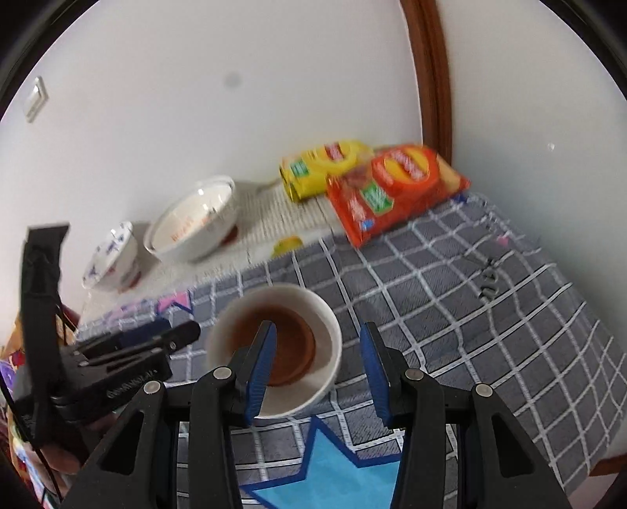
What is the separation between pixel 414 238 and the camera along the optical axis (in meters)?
0.30

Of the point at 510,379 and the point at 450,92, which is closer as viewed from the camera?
the point at 510,379

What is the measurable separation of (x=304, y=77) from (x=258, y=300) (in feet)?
1.34

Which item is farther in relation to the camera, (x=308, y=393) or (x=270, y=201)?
(x=270, y=201)

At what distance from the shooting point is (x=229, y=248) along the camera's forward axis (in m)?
0.38

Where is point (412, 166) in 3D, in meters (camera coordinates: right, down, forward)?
(0.128, -0.137, 0.293)

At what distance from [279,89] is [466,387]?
20.56 inches

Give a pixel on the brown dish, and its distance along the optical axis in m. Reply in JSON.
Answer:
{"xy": [294, 345], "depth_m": 0.203}

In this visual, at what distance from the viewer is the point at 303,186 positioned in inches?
14.62

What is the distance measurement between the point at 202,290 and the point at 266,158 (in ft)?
0.96

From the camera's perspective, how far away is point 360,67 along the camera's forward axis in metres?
0.35

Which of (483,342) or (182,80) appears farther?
(182,80)

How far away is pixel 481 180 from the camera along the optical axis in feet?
1.35

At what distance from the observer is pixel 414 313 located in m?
0.23

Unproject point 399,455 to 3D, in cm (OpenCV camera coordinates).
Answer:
(6.8, 15.8, 14.9)

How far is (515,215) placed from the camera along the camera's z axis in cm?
34.8

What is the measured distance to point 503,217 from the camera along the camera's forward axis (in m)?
0.29

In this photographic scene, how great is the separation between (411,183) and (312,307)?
0.682 ft
